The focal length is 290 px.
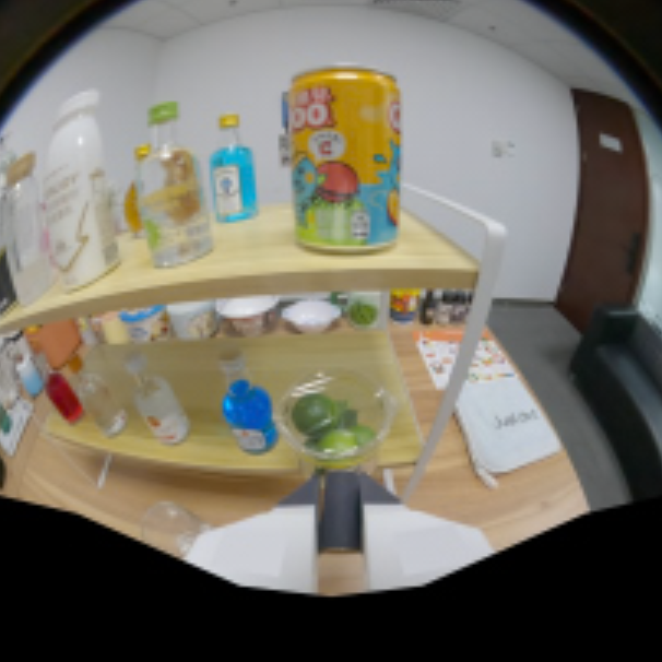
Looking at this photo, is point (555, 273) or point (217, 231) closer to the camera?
point (217, 231)

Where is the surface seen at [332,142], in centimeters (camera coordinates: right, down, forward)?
(0.1, -8.0, 10.2)

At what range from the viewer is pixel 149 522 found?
17.9 cm

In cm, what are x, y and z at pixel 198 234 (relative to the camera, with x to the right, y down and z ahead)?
(-7.1, -5.3, 13.6)

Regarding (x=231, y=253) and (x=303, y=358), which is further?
(x=303, y=358)

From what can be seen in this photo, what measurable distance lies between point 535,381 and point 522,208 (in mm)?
1384

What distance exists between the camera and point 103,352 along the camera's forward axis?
35.2 cm

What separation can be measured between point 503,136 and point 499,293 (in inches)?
55.01

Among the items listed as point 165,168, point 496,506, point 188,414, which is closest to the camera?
point 165,168

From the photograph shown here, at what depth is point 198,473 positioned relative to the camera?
1.179ft

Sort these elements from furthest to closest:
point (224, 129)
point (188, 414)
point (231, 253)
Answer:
point (188, 414) > point (224, 129) > point (231, 253)

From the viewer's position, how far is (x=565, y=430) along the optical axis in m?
1.113

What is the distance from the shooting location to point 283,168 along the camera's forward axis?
5.353 feet

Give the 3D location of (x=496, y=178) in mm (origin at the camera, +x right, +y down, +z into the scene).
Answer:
(1239, -1159, 1652)

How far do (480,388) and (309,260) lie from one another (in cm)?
46.4

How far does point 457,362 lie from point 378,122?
132 mm

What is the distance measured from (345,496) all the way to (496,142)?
235.6cm

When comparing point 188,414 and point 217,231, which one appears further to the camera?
point 188,414

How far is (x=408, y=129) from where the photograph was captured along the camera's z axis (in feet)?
4.877

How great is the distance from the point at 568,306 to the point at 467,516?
2.807 metres

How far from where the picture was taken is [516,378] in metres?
0.488

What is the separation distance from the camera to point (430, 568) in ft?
0.170

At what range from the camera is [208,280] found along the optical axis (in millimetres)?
119
